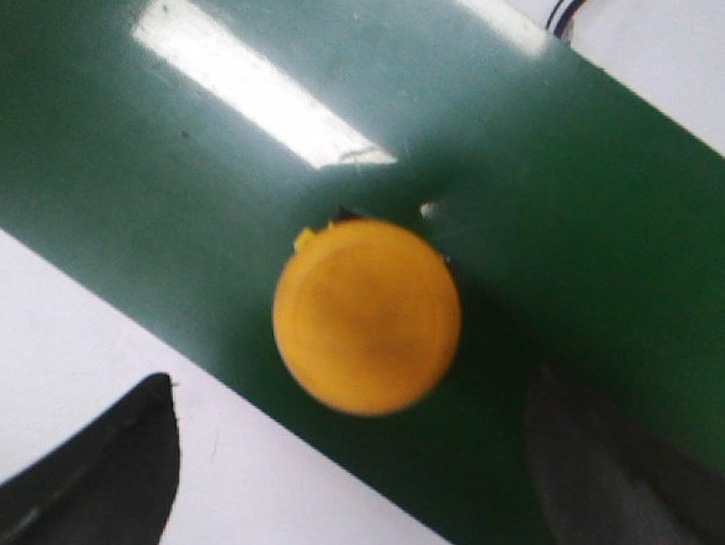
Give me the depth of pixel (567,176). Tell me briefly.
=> From where the picture was taken, pixel (567,176) is about 19.1 cm away.
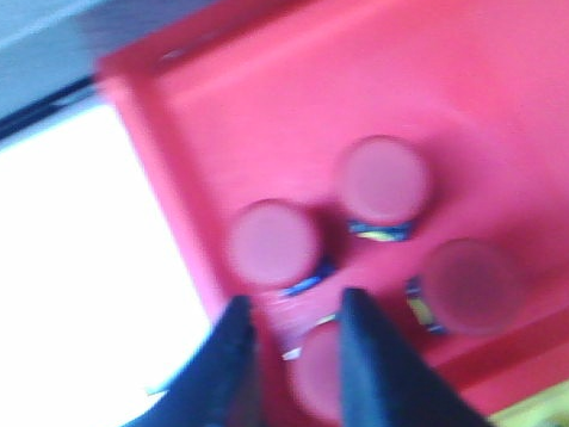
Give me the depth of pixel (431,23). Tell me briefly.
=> From where the picture was taken, pixel (431,23) is about 31.9 cm away.
